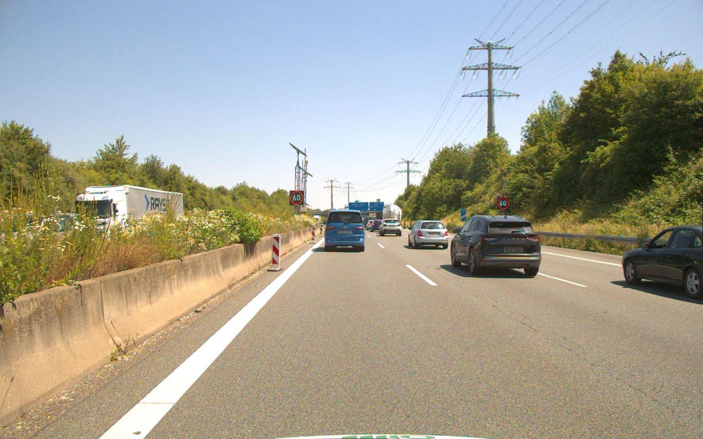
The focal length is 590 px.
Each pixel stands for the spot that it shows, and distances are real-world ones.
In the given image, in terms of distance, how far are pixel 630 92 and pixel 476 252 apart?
29568mm

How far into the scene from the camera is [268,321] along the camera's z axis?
8745 mm

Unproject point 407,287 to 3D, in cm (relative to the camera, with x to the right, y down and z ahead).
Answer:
(113, 153, 1334)

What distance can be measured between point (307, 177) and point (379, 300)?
4237 centimetres

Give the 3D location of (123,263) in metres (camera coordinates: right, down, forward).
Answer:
(-3.14, 0.61, 7.97)

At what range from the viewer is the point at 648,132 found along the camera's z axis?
38338 millimetres

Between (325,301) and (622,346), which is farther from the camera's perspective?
(325,301)

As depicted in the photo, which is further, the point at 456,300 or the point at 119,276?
the point at 456,300

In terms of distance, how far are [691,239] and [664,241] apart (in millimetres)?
796

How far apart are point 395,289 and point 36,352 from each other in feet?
28.6

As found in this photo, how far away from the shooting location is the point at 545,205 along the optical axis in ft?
174

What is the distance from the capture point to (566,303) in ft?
36.1

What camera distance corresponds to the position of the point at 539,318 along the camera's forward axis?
9.15 m

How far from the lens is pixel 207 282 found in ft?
36.2

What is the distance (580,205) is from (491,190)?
27.5 m

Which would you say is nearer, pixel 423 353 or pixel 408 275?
pixel 423 353

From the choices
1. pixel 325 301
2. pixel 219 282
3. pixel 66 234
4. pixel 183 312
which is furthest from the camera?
pixel 219 282

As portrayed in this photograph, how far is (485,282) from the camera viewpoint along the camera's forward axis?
14.2 m

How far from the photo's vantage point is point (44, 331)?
5050 mm

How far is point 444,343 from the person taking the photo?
24.0 feet

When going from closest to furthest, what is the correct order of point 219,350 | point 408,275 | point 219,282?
point 219,350 → point 219,282 → point 408,275

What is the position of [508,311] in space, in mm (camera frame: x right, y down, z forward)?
(2522, 1516, 9846)

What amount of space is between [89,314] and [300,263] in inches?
556
